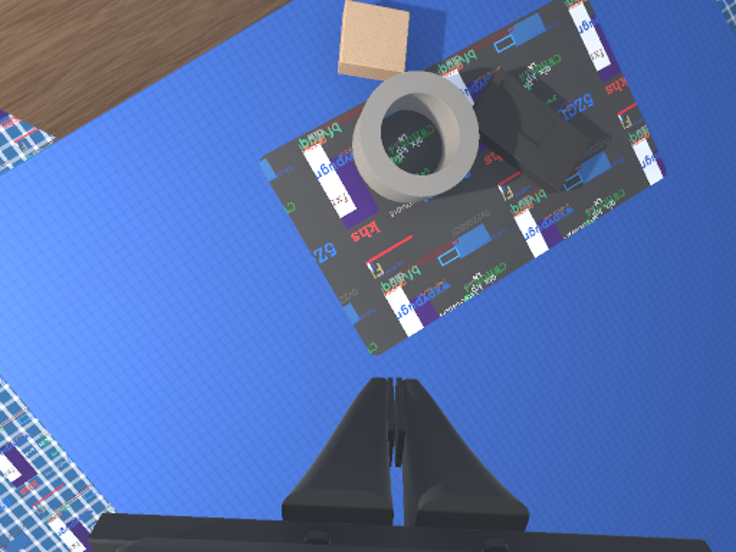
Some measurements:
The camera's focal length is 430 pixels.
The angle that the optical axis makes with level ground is 80 deg.
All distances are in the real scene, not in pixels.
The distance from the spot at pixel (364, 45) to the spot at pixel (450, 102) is 0.10 metres.
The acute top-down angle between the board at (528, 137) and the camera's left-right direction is 33 deg.
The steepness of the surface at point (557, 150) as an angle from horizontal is 0 deg.
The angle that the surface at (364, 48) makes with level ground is 0 deg.
